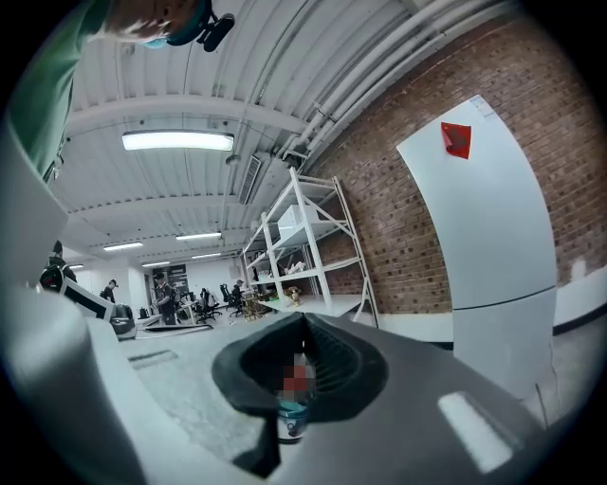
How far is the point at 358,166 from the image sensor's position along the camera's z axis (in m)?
1.422

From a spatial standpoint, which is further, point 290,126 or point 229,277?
point 229,277

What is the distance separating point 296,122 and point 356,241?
164.8 centimetres

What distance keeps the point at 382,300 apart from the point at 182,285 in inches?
272.04

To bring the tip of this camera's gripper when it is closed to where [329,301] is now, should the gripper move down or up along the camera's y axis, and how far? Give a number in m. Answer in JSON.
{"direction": "down", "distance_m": 0.411}

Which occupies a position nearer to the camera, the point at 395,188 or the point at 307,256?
the point at 395,188

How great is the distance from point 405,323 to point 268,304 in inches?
82.33

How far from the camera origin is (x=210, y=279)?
5.182 metres

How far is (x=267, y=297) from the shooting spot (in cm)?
268.7

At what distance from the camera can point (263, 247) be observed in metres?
3.654

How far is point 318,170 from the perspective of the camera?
1950 millimetres

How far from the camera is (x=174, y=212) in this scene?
103.52 inches

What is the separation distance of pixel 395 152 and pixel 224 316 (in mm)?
6155

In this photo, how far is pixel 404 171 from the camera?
1036 mm

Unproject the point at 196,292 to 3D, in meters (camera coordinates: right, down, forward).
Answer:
(-4.205, 1.984, 4.726)

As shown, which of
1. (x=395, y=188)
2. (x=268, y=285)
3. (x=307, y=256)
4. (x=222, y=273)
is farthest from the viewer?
(x=222, y=273)

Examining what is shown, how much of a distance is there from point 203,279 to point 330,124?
6.395m

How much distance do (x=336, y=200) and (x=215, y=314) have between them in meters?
6.447

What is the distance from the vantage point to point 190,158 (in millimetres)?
1594

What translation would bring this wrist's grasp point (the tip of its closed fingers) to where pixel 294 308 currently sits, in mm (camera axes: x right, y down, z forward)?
(-97, 774, 1578)

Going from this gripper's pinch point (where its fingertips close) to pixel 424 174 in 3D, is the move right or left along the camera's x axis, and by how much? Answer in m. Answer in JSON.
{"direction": "right", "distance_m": 0.562}

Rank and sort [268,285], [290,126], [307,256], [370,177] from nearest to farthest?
1. [370,177]
2. [290,126]
3. [307,256]
4. [268,285]

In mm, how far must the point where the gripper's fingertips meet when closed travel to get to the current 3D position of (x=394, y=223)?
1399

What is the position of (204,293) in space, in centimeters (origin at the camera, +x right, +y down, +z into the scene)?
(-352.2, 182.4, 435.5)

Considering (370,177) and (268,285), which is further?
(268,285)

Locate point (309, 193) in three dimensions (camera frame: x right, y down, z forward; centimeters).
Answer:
(7.9, -55.7, 157.5)

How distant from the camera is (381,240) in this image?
4.304 feet
